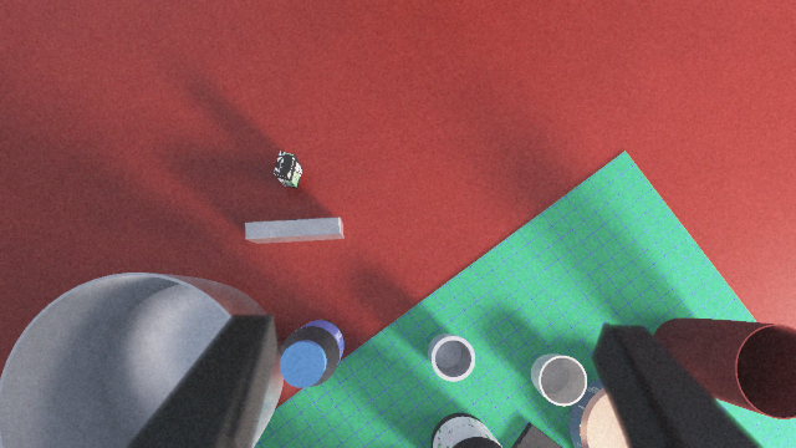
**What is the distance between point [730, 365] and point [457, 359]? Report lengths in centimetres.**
21 centimetres

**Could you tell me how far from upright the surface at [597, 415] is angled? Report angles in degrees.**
89°

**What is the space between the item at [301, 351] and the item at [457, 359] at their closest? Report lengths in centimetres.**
7 centimetres

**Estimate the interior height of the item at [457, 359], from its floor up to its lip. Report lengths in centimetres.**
4 centimetres

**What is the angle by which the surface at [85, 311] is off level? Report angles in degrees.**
89°

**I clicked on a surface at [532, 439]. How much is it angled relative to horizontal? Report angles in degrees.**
1°

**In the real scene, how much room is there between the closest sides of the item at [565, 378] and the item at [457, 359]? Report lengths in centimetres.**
6 centimetres

